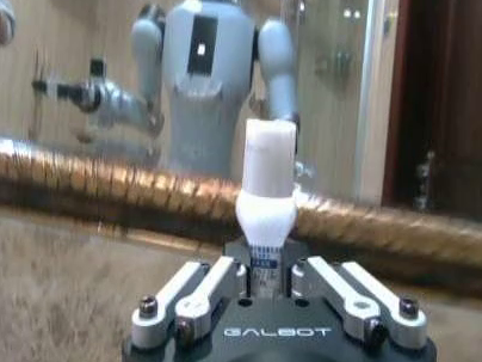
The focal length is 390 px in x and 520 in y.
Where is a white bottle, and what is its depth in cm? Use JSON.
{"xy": [266, 207], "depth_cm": 20.3}
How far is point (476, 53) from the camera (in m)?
1.132
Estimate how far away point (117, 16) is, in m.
2.926
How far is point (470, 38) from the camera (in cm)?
117.4
